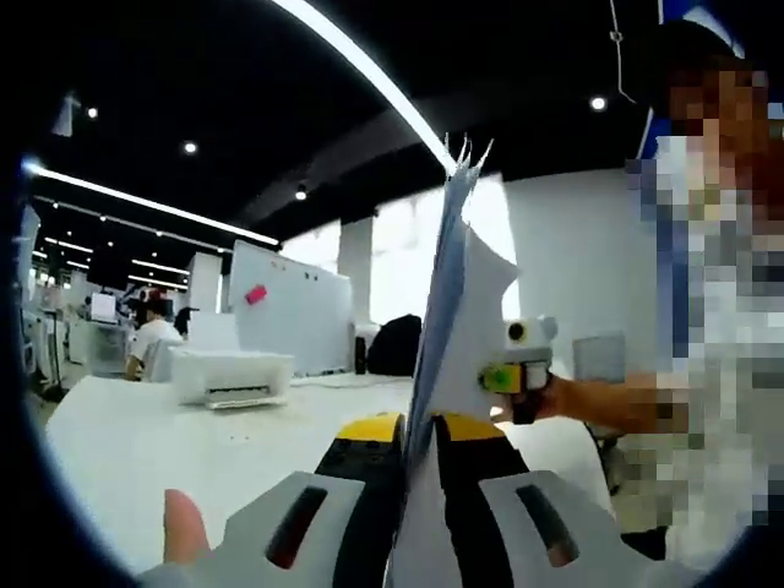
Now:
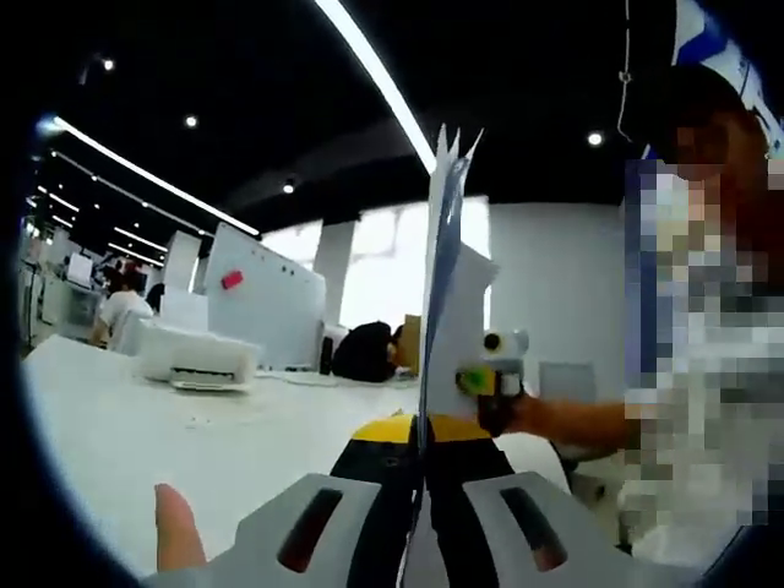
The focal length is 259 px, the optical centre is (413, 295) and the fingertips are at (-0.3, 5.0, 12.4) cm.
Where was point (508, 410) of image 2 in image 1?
[539, 398]
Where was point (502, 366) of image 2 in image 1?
[529, 356]
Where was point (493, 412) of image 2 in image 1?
[521, 404]
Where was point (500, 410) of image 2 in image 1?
[529, 401]
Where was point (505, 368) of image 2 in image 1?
[531, 357]
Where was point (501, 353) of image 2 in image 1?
[526, 342]
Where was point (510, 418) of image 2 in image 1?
[541, 405]
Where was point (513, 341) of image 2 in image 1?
[539, 328]
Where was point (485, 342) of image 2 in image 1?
[509, 332]
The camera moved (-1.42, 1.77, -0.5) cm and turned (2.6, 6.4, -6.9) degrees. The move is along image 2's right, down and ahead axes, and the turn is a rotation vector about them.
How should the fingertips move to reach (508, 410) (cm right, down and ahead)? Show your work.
In image 1: (539, 398)
Lens distortion: too large to triangulate
Estimated depth ≈ 29.1 cm
Right of the camera ≈ 12.2 cm
Down from the camera ≈ 14.8 cm
Offset = (right, down, depth) - fingertips = (12.2, 14.8, 29.1) - (-0.3, 5.0, 12.4) = (12.5, 9.8, 16.7) cm
Between the fingers? no
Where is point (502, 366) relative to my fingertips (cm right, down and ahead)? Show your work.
In image 1: (529, 356)
Lens distortion: too large to triangulate
Estimated depth ≈ 30.7 cm
Right of the camera ≈ 11.4 cm
Down from the camera ≈ 9.1 cm
Offset = (right, down, depth) - fingertips = (11.4, 9.1, 30.7) - (-0.3, 5.0, 12.4) = (11.7, 4.1, 18.3) cm
Between the fingers? no
